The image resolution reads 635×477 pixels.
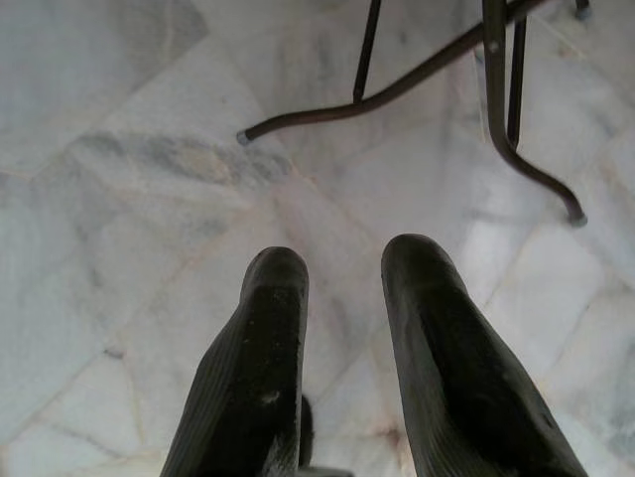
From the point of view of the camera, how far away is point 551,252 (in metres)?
0.706

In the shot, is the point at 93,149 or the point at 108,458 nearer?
the point at 108,458

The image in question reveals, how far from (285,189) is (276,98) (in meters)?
0.185

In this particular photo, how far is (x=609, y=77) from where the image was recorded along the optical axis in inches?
32.64

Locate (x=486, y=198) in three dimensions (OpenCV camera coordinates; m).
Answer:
(0.297, -0.076, 0.725)

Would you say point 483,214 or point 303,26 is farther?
point 303,26

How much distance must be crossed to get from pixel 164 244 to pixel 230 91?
0.313 metres

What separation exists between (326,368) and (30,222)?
551mm

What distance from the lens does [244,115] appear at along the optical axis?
740mm

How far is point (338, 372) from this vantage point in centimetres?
63.3

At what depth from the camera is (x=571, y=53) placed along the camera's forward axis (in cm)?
83.6

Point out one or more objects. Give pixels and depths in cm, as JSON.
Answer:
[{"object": "floor", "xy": [150, 148], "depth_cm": 71.6}]

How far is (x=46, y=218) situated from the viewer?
67.3cm

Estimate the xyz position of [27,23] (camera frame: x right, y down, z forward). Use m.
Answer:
(-0.617, -0.454, 0.836)

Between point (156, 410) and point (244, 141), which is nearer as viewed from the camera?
point (156, 410)

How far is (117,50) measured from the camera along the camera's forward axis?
802 millimetres

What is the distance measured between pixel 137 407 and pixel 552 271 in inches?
28.08

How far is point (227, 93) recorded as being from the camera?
754 millimetres
